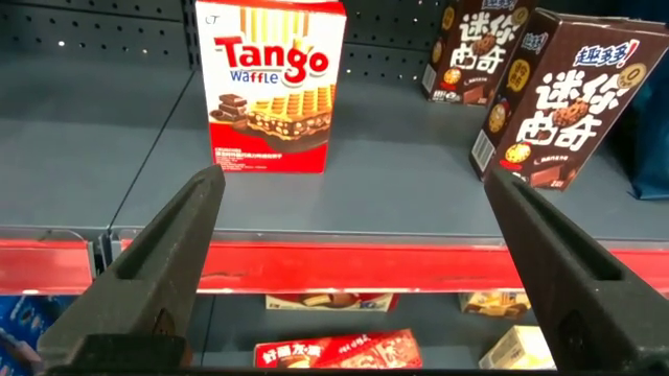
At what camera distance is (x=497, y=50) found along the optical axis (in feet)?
1.446

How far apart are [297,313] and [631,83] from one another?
599 millimetres

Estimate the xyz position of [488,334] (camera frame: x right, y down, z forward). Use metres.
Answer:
(0.307, 0.285, 0.681)

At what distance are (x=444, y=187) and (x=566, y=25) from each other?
0.154 m

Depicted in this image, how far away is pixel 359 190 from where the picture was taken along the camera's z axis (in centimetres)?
30.8

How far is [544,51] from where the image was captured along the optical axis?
0.258 metres

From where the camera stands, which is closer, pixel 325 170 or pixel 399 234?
pixel 399 234

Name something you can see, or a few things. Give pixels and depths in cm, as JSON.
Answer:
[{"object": "red-and-white wafer box", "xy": [270, 84], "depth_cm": 25.2}]

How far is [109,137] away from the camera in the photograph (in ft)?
1.060

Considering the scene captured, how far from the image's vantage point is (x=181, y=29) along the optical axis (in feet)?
1.403

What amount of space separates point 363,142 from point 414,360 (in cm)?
35.0

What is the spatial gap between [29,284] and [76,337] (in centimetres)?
24.7

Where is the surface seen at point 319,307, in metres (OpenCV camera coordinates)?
(-0.029, 0.231, 0.680)

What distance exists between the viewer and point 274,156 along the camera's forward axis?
29.7cm

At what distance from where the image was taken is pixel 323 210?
0.281 m

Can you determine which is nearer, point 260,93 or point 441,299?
point 260,93

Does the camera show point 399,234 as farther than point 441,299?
No

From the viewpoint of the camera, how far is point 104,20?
0.414 meters
